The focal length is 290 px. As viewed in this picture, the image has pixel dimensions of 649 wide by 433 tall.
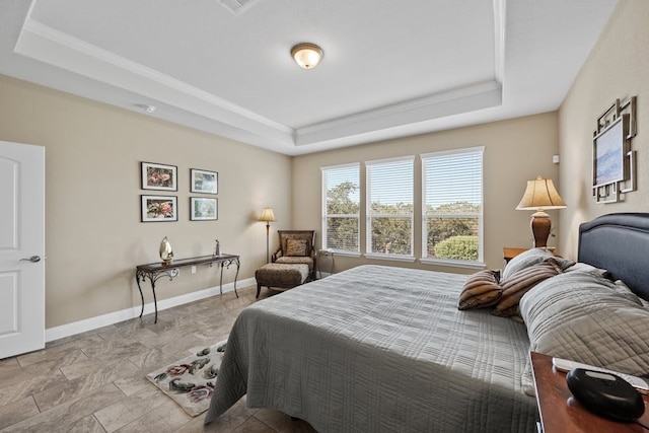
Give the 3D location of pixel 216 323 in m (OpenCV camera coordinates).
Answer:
(-1.31, 1.31, 3.48)

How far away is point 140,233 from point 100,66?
197 cm

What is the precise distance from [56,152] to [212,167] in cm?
189

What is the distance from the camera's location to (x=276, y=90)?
358 cm

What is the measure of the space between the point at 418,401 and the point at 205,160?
435 centimetres

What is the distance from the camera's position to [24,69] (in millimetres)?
2609

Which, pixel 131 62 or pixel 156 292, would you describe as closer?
pixel 131 62

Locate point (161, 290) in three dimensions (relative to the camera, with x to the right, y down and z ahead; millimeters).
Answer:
(-2258, 1027, 3969)

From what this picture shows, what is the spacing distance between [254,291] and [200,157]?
2359 millimetres

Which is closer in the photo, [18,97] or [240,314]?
[240,314]

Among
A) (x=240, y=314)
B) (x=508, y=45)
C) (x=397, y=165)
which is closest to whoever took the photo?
(x=240, y=314)

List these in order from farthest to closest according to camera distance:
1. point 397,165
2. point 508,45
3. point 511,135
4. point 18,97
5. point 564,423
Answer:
1. point 397,165
2. point 511,135
3. point 18,97
4. point 508,45
5. point 564,423

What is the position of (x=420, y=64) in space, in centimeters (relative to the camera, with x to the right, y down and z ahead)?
(100, -159, 300)

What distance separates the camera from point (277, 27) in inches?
95.0

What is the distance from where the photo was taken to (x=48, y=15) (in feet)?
7.41

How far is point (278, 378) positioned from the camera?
167cm

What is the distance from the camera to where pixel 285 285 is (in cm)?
448

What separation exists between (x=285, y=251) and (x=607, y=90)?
4.70m

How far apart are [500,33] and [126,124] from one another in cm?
416

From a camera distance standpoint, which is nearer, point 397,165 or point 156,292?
point 156,292

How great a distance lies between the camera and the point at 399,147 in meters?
4.80

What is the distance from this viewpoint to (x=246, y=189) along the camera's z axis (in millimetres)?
5203

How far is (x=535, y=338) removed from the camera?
45.2 inches
